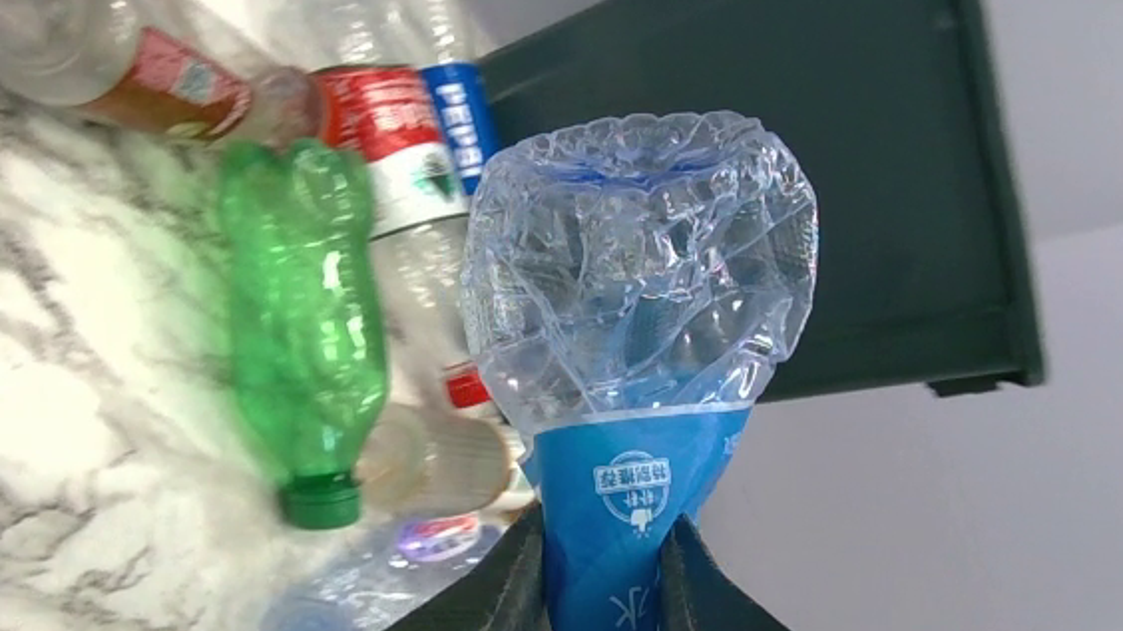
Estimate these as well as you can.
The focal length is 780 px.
Which is it for the red label at (180, 94) to reach the blue label at (458, 90): farther from the camera, or closer to it? farther
Which direction, right or left, gets the red label at (180, 94) over to the blue label at (458, 90)? right
Quick check: is the green bottle narrow enough for fingers that open to 27 mm? no
The red label at (180, 94) stays where it is. Does the green bottle need to move up or down in the image to get there? up
